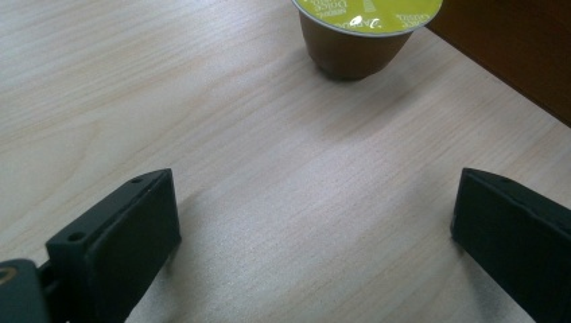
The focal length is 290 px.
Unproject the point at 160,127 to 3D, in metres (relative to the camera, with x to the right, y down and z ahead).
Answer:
(-0.052, -0.014, 0.121)

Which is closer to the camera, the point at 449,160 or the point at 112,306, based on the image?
the point at 112,306

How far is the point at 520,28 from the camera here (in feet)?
0.38

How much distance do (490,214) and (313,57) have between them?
8.9 centimetres

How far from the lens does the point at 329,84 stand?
131mm

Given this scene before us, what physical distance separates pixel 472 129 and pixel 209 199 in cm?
11.0

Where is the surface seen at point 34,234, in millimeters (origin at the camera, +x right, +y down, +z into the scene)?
(-89, 26, 102)

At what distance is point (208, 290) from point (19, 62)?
0.14m

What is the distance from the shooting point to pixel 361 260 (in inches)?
3.91

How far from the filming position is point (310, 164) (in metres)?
0.12

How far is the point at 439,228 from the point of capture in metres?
0.10

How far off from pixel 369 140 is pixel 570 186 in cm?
7.5

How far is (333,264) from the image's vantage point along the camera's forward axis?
0.10 metres

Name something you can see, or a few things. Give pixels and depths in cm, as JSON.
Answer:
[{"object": "yellow-lidded capsule", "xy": [357, 34], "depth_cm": 9.3}]

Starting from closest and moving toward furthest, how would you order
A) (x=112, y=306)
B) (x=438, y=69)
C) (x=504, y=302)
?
(x=112, y=306)
(x=504, y=302)
(x=438, y=69)

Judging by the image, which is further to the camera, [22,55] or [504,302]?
[22,55]

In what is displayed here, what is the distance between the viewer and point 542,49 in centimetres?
11.3

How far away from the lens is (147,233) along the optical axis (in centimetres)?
7.4
